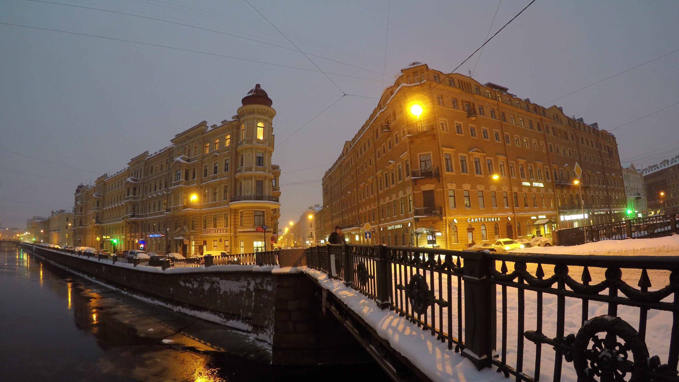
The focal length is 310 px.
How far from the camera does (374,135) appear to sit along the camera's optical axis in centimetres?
4131

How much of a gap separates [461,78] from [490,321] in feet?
122

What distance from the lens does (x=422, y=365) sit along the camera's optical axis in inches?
126

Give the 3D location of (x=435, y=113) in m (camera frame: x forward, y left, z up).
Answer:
(31.80, -9.87, 7.90)

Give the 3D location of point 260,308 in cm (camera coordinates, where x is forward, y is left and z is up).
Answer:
(1477, 377, -562)

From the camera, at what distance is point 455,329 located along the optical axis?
182 inches

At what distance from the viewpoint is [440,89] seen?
3278 cm

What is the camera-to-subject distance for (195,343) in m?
14.6

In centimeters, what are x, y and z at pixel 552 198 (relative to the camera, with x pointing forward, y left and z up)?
(3947, -2707, -100)

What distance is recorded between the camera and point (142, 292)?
2498cm

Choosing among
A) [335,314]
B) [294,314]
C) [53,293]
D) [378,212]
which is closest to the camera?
[335,314]

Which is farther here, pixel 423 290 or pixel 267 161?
pixel 267 161

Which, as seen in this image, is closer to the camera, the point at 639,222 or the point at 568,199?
the point at 639,222

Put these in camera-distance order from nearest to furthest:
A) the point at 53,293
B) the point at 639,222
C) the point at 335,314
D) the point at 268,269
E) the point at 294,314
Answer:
the point at 335,314 → the point at 294,314 → the point at 268,269 → the point at 639,222 → the point at 53,293

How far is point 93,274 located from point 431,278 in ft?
156

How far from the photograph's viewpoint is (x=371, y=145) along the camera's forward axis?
42500 millimetres

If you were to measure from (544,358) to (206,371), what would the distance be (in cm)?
1210

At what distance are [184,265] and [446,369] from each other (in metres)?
22.5

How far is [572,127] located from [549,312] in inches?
2172

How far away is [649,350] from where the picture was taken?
351 centimetres

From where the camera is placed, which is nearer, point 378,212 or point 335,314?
point 335,314

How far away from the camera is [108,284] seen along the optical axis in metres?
32.7

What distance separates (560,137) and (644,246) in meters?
37.0
